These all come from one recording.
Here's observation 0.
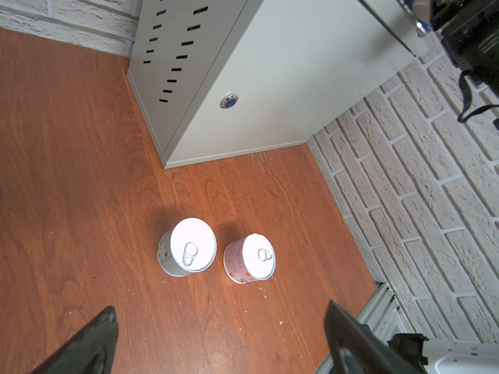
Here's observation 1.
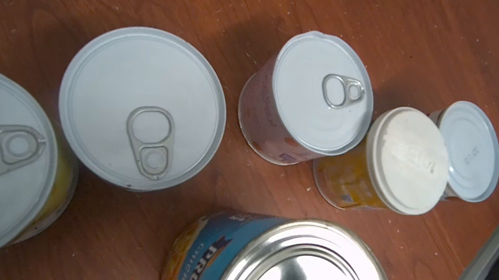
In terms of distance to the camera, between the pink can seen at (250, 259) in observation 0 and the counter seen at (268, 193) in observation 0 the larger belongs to the counter.
